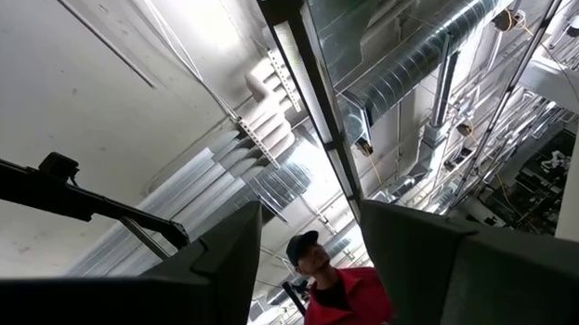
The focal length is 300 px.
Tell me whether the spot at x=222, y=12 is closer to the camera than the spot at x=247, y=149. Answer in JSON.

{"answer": true}

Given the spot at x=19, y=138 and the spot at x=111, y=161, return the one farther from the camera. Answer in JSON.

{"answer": "spot at x=111, y=161"}

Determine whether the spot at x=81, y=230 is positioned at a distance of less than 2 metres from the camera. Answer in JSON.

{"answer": false}

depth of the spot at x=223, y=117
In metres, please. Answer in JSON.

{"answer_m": 2.58}

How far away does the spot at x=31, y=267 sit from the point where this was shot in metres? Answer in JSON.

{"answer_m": 2.34}

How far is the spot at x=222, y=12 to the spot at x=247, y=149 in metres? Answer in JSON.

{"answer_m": 1.00}

